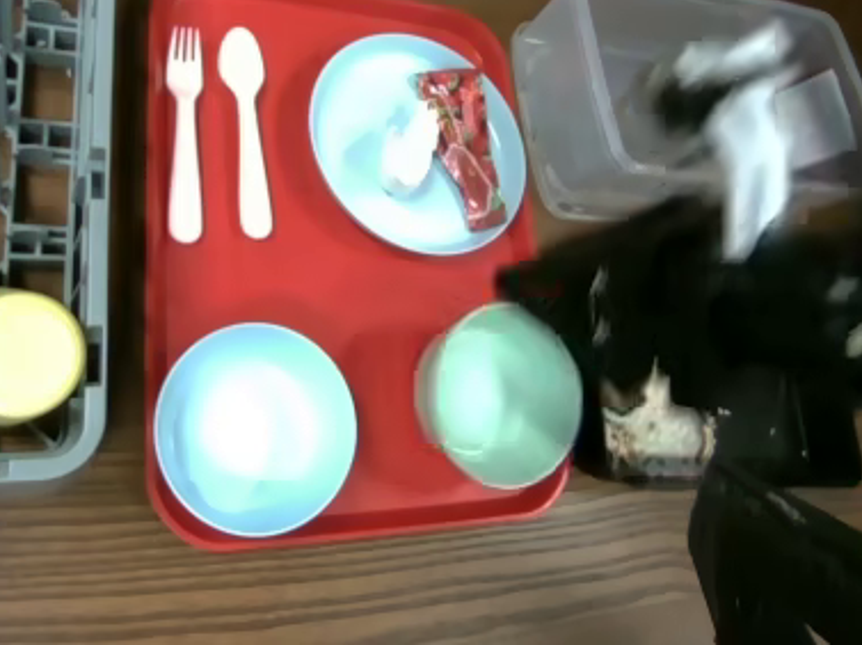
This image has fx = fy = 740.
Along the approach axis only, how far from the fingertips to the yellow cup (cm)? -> 20.1
